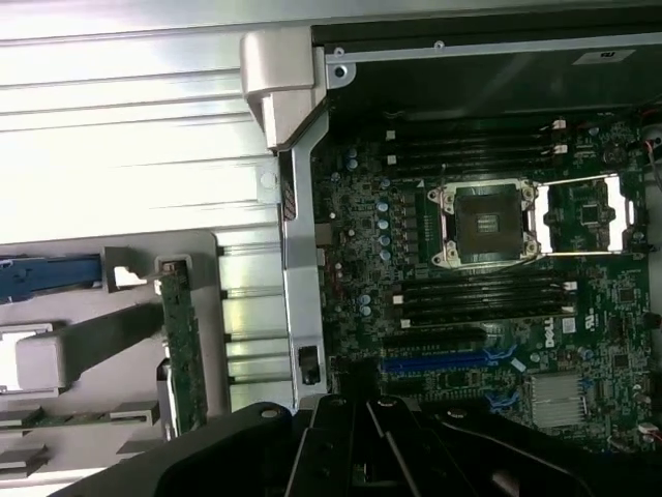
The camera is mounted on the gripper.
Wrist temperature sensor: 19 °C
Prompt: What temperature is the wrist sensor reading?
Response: The wrist sensor reads 19 °C.

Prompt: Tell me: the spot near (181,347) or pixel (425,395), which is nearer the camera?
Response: Should be the spot near (181,347).

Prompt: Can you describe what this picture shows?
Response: A black gripper reaches into an open metal computer case with its circuitry on the right, next to a ridged metal surface and a grey tray holding parts on the left.

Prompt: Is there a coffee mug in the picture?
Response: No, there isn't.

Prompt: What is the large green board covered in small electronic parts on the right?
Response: It is a computer motherboard.

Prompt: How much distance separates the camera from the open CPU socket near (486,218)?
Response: Estimated at 35.0 cm.

